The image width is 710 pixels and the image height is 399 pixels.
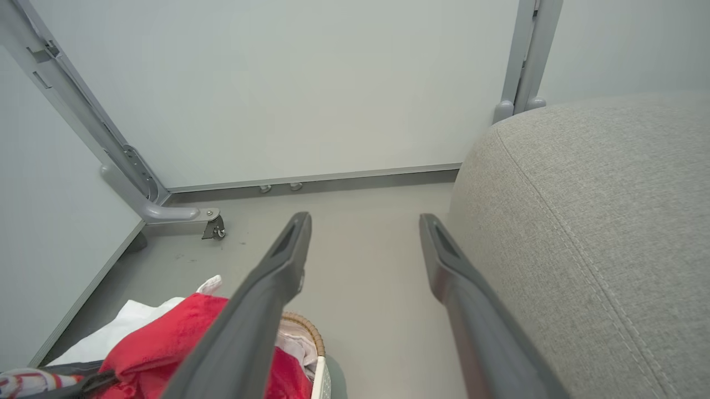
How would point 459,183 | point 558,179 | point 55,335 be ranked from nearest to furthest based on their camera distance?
1. point 558,179
2. point 459,183
3. point 55,335

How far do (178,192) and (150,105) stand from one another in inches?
11.11

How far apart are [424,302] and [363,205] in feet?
1.036

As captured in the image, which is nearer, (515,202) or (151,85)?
(515,202)

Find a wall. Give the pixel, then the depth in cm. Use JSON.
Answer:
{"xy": [304, 83], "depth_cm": 59.4}

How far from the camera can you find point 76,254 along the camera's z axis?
1.791 ft

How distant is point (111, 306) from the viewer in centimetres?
62.2

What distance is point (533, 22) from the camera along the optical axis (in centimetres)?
50.5

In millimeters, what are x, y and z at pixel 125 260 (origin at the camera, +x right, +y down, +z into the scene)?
(-637, 173, 731)

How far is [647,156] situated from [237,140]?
740 mm

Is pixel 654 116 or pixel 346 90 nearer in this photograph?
pixel 654 116

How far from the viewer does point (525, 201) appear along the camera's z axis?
266 millimetres

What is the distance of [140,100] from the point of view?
0.632 meters

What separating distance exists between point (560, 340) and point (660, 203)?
13.0cm

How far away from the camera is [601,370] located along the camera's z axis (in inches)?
6.50

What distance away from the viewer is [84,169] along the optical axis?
57.3 centimetres

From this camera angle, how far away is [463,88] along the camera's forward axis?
0.586 meters

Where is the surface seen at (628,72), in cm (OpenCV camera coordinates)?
(56.7, -26.1, 53.6)
